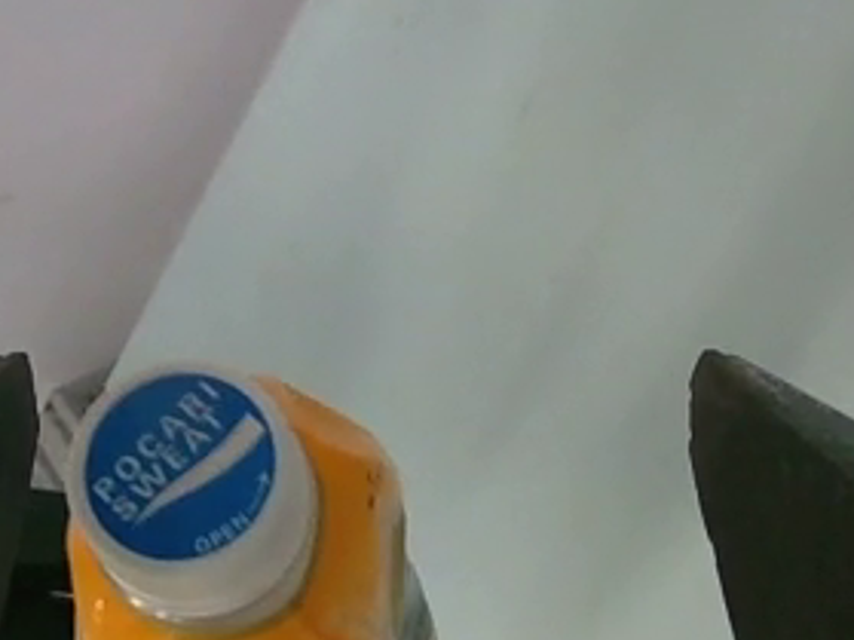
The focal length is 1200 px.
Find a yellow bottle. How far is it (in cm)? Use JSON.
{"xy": [249, 595], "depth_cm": 16.4}
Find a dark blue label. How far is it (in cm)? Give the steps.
Location: (182, 448)
Edges: (87, 466), (273, 466)
Size in the image = 273 - 87 = 186 px
Real size: about 2.5 cm
Distance = focal length * real size / size in the image = 1200 * 2.5 / 186 = 16.1 cm
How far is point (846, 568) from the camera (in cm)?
10.0
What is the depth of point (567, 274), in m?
0.591
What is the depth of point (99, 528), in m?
0.158
